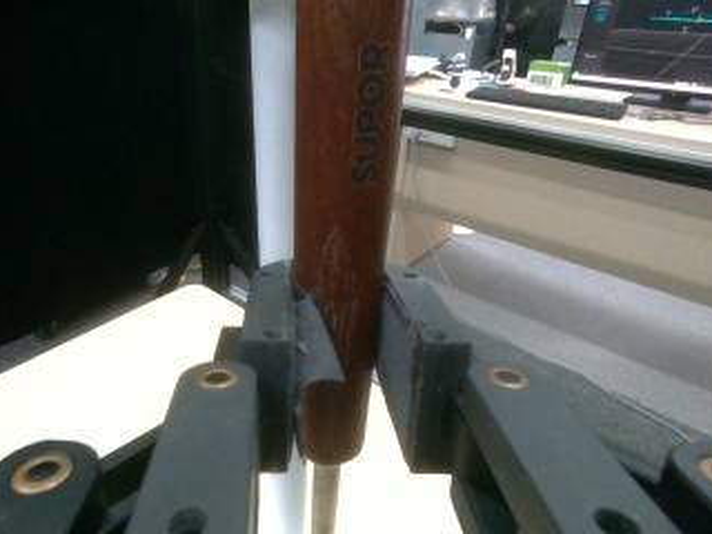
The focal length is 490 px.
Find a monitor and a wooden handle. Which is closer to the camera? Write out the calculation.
Monitor: at (670, 50), depth ~ 135.4 cm
Wooden handle: at (350, 30), depth ~ 7.4 cm
Depths: 7.4 < 135.4
Answer: wooden handle
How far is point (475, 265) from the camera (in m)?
2.002
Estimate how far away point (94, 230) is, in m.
1.388
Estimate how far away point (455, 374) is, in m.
0.073
